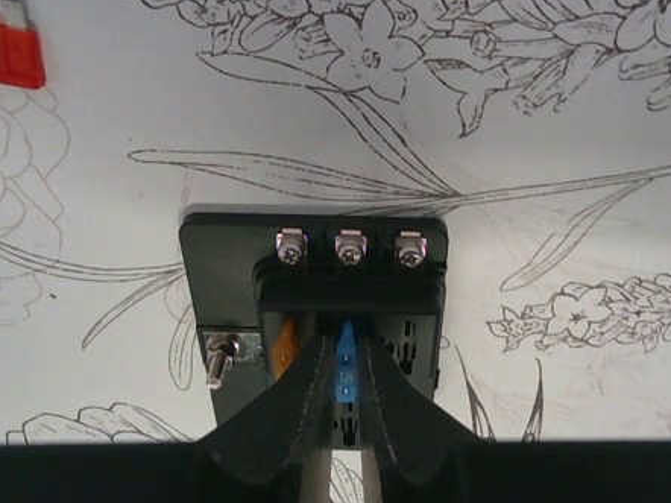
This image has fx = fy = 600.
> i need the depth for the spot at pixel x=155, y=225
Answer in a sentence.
From the look of it, the spot at pixel x=155, y=225 is 162 mm from the camera.
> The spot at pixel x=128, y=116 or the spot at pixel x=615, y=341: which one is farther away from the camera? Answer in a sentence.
Checking the spot at pixel x=128, y=116 against the spot at pixel x=615, y=341, the farther from the camera turns out to be the spot at pixel x=615, y=341.
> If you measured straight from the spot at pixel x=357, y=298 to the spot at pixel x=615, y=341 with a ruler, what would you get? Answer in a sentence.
The actual distance between the spot at pixel x=357, y=298 and the spot at pixel x=615, y=341 is close to 83 mm.
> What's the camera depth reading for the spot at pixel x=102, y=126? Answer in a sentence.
In this image, the depth of the spot at pixel x=102, y=126 is roughly 147 mm.
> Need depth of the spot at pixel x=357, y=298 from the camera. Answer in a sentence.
The picture puts the spot at pixel x=357, y=298 at a depth of 151 mm.
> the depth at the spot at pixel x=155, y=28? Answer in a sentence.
In camera coordinates, the spot at pixel x=155, y=28 has a depth of 134 mm.
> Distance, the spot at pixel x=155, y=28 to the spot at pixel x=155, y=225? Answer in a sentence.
The spot at pixel x=155, y=225 lies at a distance from the spot at pixel x=155, y=28 of about 52 mm.
